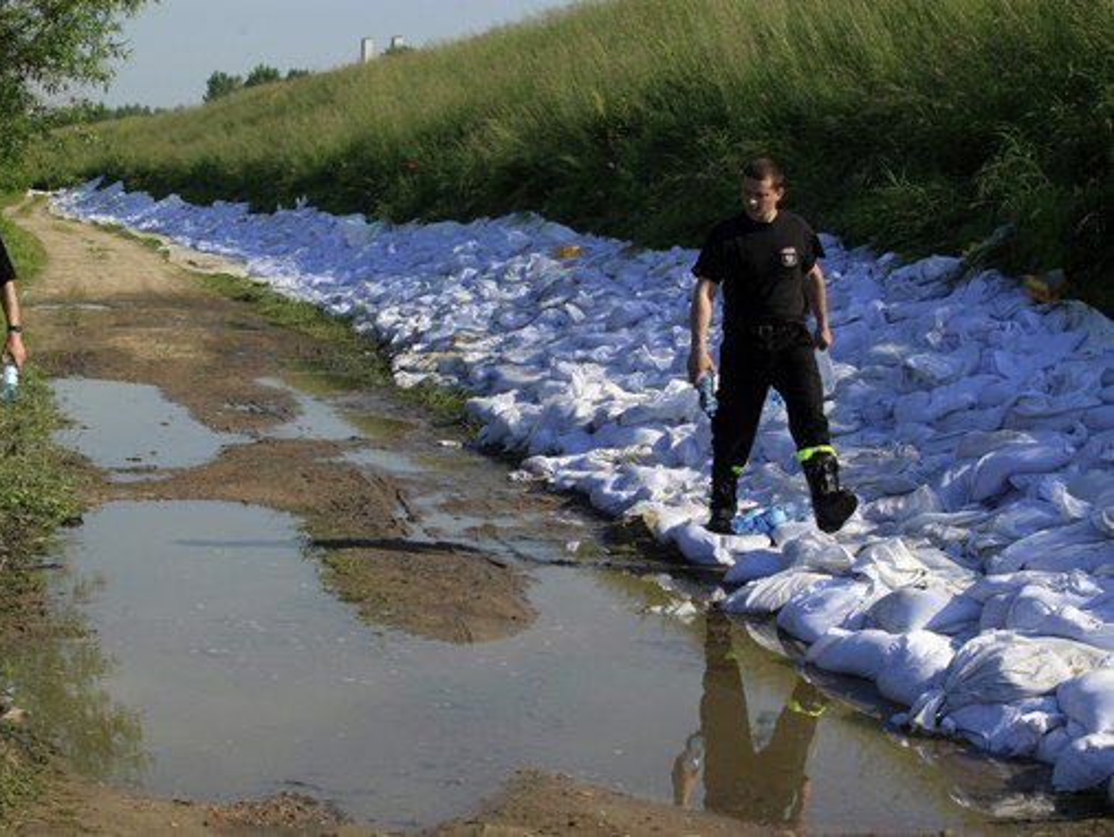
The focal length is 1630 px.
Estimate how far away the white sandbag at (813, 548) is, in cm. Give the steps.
Opposite edges: (780, 546), (855, 557)
True span ≈ 31.3 cm
Span in pixels = √((855 - 780)² + (557 - 546)²) = 76 px
Depth = focal length × true span / span in pixels = 1630 × 31.3 / 76 = 671.3 cm
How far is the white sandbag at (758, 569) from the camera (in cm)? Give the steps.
Opposite edges: (723, 577), (784, 557)
True span ≈ 27.2 cm
Span in pixels = √((784 - 723)² + (577 - 557)²) = 64 px
Depth = focal length × true span / span in pixels = 1630 × 27.2 / 64 = 692.8 cm
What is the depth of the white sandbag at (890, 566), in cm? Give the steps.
Opposite edges: (851, 570), (929, 570)
True span ≈ 31.2 cm
Span in pixels = 929 - 851 = 78 px
Depth = focal length × true span / span in pixels = 1630 × 31.2 / 78 = 652.0 cm
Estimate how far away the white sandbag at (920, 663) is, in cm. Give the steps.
Opposite edges: (933, 632), (895, 702)
True span ≈ 26.9 cm
Span in pixels = √((933 - 895)² + (702 - 632)²) = 80 px
Depth = focal length × true span / span in pixels = 1630 × 26.9 / 80 = 548.1 cm
